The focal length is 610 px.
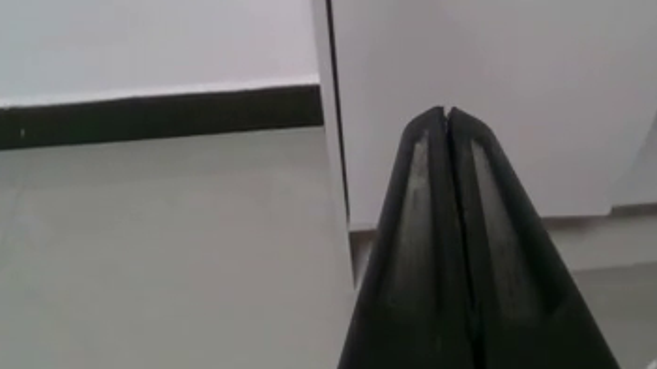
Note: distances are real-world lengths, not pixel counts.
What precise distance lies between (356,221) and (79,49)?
1.395 ft

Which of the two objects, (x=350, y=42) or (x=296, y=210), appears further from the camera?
(x=296, y=210)

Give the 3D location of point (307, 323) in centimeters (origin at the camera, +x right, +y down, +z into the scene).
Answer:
(-2.4, 16.2, 72.7)

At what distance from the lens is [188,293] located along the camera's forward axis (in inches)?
29.76

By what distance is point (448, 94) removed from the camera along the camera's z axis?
0.483m

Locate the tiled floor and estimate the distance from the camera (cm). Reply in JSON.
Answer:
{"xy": [81, 317], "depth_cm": 74.6}

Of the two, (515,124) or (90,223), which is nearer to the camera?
(515,124)

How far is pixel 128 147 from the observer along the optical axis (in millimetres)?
876

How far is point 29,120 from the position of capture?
2.762 ft

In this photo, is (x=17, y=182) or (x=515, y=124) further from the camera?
(x=17, y=182)

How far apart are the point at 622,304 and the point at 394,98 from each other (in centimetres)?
45.1

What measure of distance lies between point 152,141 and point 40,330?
280 millimetres

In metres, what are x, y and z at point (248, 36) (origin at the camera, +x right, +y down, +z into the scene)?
(-0.101, -0.187, 0.773)

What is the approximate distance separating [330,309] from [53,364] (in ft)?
1.023

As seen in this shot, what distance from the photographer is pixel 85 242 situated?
2.621 feet

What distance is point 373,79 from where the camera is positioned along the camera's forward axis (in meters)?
0.467

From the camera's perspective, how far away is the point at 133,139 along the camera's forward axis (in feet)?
2.877

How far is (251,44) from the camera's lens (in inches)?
30.73
